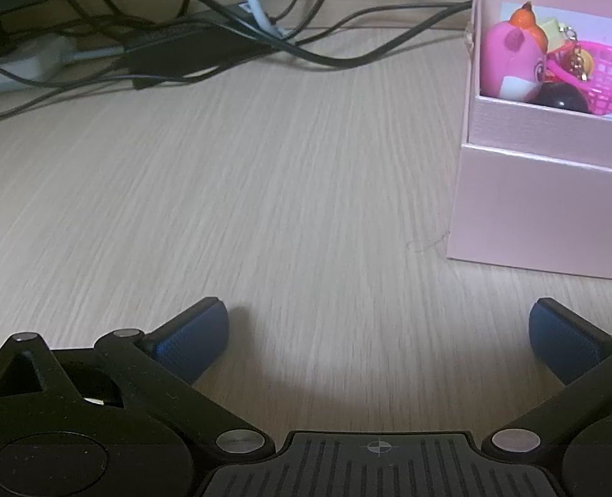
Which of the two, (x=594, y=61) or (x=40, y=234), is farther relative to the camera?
(x=594, y=61)

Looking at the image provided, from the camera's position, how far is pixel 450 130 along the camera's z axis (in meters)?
0.239

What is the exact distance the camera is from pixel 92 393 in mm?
93

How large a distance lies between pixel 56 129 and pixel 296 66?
180 millimetres

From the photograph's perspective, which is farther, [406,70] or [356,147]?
[406,70]

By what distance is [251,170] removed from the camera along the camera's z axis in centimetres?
22.8

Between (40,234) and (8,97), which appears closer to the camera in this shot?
(40,234)

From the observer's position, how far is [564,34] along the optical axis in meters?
0.246

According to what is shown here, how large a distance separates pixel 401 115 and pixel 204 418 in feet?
0.720

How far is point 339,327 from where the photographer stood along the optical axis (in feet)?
0.524

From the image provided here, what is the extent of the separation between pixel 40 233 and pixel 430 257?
7.40 inches

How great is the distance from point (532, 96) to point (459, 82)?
90mm

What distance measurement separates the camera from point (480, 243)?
163 mm

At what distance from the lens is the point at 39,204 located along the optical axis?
22.8 centimetres

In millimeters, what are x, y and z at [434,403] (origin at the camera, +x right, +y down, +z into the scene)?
(38, 49, 135)

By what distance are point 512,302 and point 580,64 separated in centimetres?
17.0

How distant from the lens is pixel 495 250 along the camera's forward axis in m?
0.163

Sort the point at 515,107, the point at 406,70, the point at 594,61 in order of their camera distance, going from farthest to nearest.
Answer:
the point at 406,70 > the point at 594,61 > the point at 515,107

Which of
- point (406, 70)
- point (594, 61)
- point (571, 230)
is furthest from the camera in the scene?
point (406, 70)

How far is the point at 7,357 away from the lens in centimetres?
8.1

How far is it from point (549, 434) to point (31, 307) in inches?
7.66

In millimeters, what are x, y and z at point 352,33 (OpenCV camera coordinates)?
(35, -176, 353)

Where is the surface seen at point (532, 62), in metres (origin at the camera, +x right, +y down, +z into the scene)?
(0.105, -0.086, 0.187)
